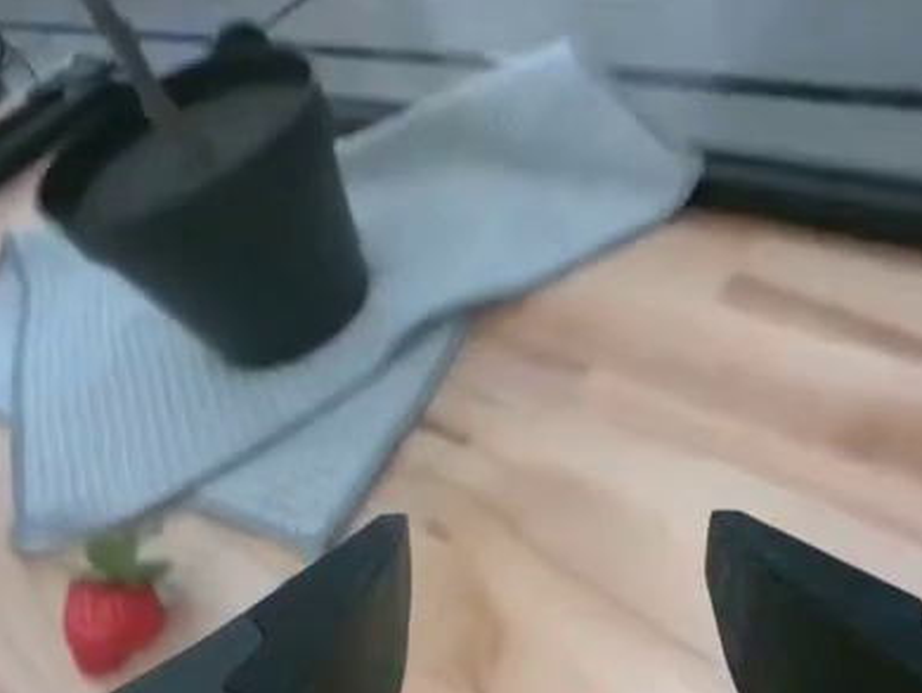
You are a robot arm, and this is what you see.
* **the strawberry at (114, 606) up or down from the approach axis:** down
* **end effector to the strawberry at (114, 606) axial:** 12.0 cm
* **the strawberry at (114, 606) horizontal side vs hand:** left
